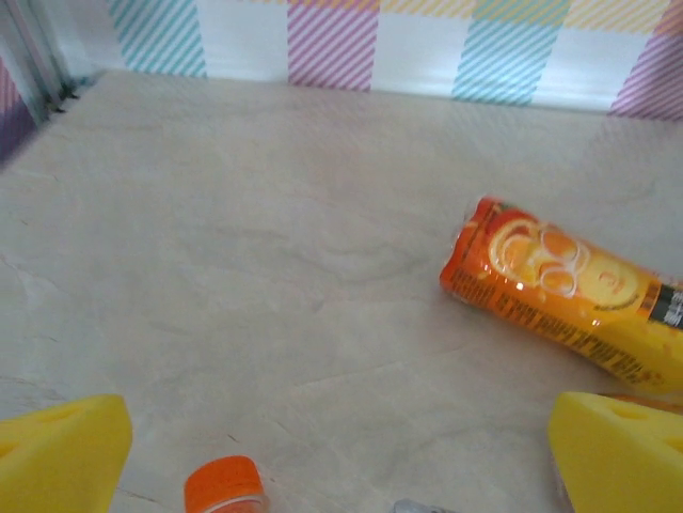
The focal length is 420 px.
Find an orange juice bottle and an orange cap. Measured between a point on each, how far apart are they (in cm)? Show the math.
Orange juice bottle: at (513, 266), depth ≈ 21.7 cm
Orange cap: at (228, 478), depth ≈ 16.2 cm
Difference across the image ≈ 15.7 cm
Depth difference = 21.7 − 16.2 = 5.5 cm
Straight-line distance = √(difference across the image² + depth difference²) = √(15.7² + 5.5²) = 16.6 cm
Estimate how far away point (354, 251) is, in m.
0.288
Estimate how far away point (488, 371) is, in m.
0.233
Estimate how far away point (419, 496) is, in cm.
18.8
